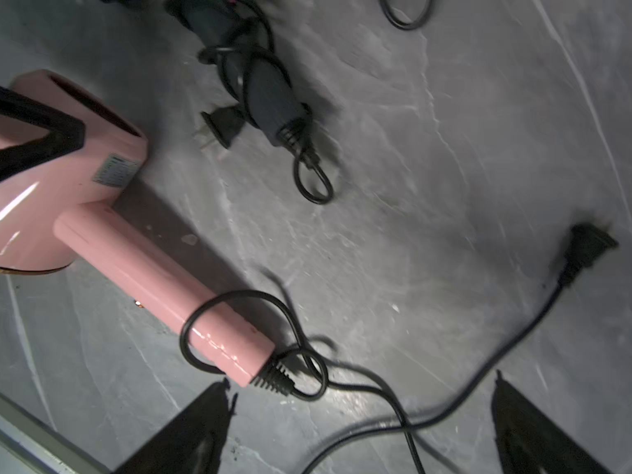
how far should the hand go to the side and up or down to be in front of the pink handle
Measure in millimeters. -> 179 mm to the left; 9 mm up
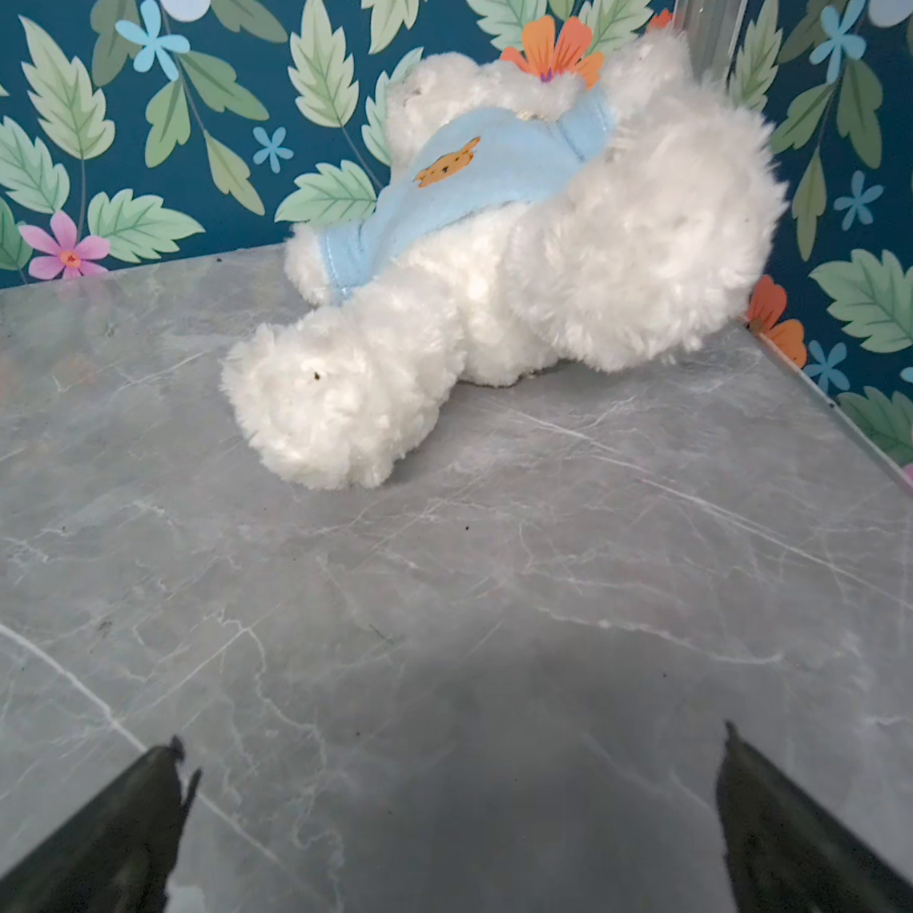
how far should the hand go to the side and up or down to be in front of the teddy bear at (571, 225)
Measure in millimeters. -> 41 mm to the right; 76 mm up
